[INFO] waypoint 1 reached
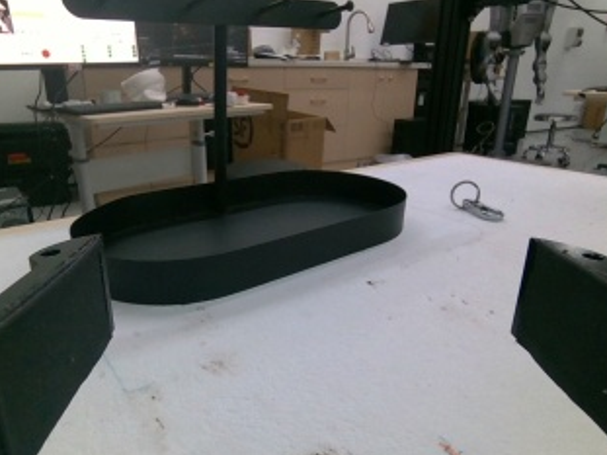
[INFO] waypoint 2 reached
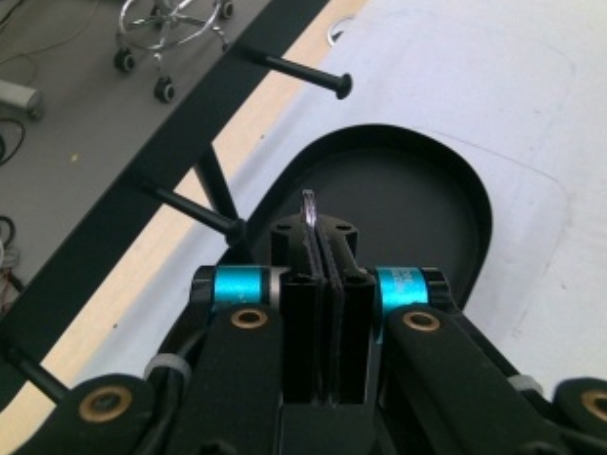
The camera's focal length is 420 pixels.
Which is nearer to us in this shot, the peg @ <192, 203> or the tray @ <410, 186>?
the peg
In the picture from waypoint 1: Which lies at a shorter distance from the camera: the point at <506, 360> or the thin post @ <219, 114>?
the point at <506, 360>
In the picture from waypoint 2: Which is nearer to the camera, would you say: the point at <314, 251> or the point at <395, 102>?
the point at <314, 251>
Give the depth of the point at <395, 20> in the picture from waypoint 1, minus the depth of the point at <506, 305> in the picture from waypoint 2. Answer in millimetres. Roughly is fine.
3239 mm
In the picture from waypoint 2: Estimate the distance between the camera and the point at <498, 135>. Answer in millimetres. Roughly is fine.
356 mm
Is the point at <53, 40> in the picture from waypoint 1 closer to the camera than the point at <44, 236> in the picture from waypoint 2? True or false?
false
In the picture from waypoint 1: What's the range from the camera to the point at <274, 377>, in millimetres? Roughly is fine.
195 mm
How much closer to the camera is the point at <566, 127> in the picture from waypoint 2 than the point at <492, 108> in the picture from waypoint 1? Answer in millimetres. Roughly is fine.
3451 mm
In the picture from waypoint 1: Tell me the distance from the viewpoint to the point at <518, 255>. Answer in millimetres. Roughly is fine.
346 mm
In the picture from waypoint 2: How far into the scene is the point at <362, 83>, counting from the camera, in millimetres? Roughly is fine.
391 mm
